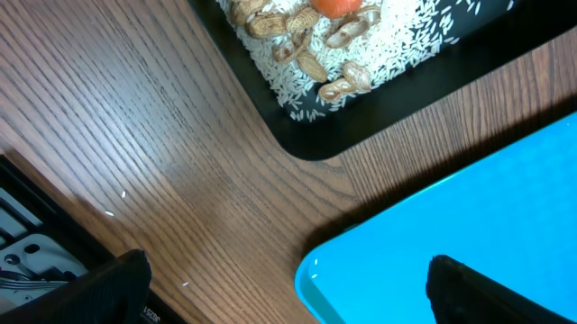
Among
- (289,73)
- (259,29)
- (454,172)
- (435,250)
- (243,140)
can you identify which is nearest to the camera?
(259,29)

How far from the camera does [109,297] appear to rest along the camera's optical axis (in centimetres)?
7.5

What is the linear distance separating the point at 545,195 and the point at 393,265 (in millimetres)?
143

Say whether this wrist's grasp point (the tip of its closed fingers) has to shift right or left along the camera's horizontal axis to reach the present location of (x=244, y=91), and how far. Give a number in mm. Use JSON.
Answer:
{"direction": "left", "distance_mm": 29}

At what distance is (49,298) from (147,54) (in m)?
0.152

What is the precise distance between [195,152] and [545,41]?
214mm

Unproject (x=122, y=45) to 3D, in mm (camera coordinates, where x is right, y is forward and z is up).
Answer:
(-100, 172, 70)

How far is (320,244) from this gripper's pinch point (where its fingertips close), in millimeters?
164

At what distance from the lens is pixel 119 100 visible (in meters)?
0.186

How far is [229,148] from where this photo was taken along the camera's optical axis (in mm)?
207

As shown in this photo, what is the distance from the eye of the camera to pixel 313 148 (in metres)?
0.181

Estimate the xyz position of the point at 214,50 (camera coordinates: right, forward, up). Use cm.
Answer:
(-4.6, 17.7, 6.8)

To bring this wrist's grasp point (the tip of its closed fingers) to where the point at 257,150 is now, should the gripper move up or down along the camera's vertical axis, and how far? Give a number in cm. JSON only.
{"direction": "up", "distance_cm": 4.2}

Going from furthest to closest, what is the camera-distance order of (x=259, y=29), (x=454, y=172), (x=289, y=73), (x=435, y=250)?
(x=435, y=250) > (x=454, y=172) > (x=289, y=73) > (x=259, y=29)

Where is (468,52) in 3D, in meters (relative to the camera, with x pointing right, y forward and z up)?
(0.107, 0.175, 0.067)

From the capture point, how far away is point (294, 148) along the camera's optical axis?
0.580ft

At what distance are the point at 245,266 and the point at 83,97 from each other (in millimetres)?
178

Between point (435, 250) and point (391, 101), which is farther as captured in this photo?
point (435, 250)

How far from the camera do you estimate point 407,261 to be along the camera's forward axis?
0.270m

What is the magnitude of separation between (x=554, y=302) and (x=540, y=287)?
0.117ft

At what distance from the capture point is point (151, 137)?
0.199m

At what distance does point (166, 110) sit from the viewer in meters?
0.191

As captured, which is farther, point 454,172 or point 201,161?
point 454,172

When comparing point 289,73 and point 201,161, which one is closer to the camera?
point 289,73

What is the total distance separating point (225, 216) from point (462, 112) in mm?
193

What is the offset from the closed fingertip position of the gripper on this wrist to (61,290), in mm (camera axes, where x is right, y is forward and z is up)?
(-50, -30, 5)

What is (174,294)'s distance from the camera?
268 millimetres
